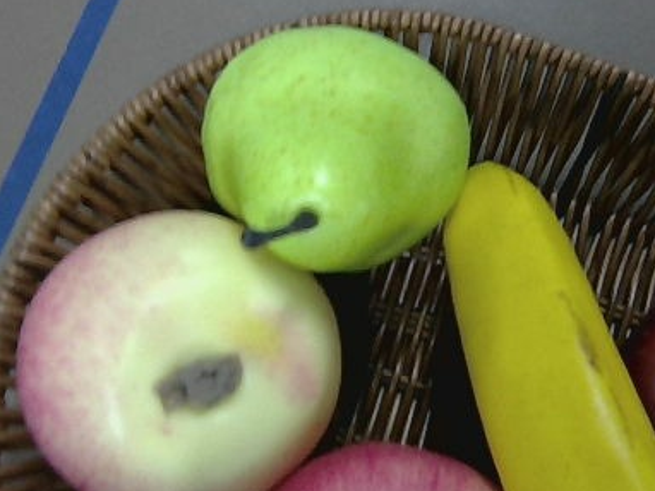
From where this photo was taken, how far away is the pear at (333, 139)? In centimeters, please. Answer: roughly 19.6 cm
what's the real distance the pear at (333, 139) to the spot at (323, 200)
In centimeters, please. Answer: roughly 1.6 cm
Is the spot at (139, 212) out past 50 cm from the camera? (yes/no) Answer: no
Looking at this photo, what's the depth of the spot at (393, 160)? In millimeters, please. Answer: roughly 201 mm
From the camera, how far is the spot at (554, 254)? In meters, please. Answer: roughly 0.210 m
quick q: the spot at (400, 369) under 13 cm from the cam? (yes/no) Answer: no
